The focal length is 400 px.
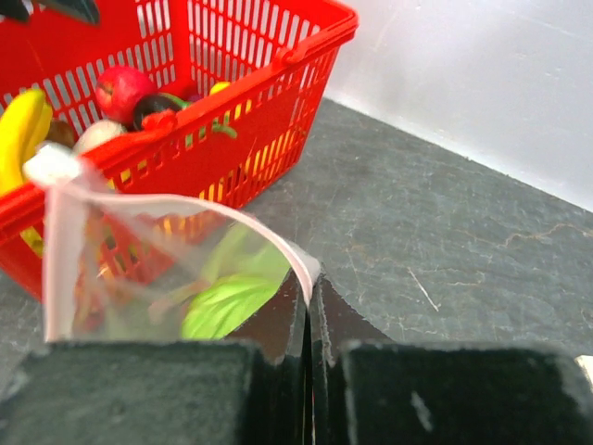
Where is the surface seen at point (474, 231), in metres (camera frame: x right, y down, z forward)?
(0.273, 0.014, 0.600)

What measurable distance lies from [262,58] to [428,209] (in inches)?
13.11

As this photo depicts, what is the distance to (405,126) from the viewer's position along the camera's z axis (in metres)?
0.741

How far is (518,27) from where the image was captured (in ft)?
1.873

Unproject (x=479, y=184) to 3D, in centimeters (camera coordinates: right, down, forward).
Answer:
(31.3, -6.4, 67.0)

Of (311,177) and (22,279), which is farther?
(311,177)

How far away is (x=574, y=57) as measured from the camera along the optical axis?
0.560 metres

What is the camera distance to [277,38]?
53.4 centimetres

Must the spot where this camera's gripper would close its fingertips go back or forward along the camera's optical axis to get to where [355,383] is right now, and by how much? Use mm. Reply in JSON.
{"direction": "back", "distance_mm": 117}

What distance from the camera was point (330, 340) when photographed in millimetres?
77

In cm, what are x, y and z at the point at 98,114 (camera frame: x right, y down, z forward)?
(-28.5, -15.6, 58.8)

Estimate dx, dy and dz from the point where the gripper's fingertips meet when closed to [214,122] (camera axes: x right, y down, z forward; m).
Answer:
(-0.077, -0.105, 0.207)

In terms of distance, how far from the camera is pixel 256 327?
0.086m

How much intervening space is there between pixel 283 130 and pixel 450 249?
29.3 centimetres

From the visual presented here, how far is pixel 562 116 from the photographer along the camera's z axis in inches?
24.28

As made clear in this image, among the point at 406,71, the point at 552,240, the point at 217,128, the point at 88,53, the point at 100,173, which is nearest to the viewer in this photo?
the point at 100,173

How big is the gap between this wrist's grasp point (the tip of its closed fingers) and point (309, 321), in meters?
0.056

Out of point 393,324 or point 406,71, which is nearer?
point 393,324

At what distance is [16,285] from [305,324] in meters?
0.481

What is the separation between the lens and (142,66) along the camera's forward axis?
61.9 cm

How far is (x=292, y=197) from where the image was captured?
592 mm

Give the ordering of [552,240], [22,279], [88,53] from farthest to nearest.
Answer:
[552,240] > [88,53] > [22,279]

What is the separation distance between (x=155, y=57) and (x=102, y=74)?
10.3 cm

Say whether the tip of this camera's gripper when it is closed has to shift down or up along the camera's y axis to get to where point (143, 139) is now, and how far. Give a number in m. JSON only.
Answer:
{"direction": "up", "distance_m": 0.074}

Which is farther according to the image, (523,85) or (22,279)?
(523,85)

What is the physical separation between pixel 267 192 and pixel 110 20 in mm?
307

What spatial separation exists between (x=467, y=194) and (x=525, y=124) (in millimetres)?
154
